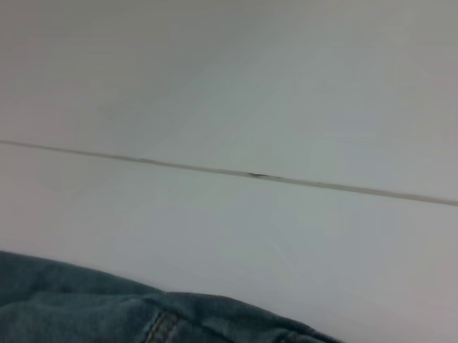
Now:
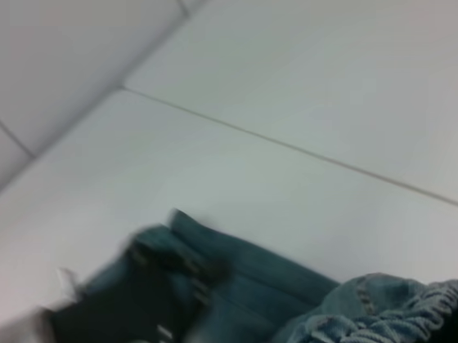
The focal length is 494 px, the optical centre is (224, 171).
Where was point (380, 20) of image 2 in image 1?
[113, 30]
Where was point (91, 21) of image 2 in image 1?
out of view
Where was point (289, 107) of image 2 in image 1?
[12, 108]
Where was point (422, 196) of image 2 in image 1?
[134, 164]
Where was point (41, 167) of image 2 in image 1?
out of view
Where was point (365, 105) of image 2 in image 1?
[90, 97]
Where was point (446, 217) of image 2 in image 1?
[154, 178]
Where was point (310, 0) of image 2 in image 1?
[50, 20]
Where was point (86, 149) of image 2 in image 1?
out of view
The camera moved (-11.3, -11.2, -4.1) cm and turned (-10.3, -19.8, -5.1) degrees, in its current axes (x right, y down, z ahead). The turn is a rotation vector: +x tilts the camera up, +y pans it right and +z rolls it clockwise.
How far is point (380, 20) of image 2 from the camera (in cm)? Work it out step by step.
In image 1: (113, 30)
Lens distortion: small
With the camera's turn undone = (113, 30) rotated by (10.3, 19.8, 5.1) degrees = (302, -73)
Parallax in y = -73 - 20 = -93 px
Pixels from centre = -73 - 171 = -244 px
Depth = (focal length · move down - pixels from centre · move ahead) / parallax = (494 · (-11.2) - (-244) · (-4.1)) / (-93) = (-5532.8 - 1000.4) / (-93) = -6533.2 / (-93) = 70.2 cm
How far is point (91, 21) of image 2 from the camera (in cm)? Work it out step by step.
In image 1: out of view, so can't triangulate
Depth ≈ 83.0 cm
